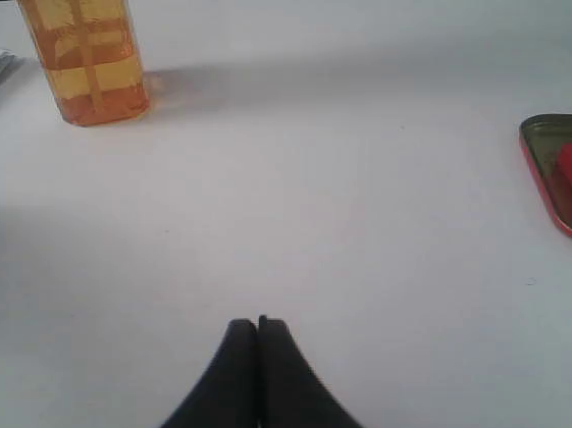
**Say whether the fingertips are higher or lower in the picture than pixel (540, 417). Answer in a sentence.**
In the picture, the fingertips appear higher than pixel (540, 417).

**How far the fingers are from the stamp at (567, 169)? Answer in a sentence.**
From the fingertips, the distance to the stamp at (567, 169) comes to 0.313 m.

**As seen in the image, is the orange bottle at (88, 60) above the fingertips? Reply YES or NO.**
YES.

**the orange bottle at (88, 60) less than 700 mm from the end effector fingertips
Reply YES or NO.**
YES

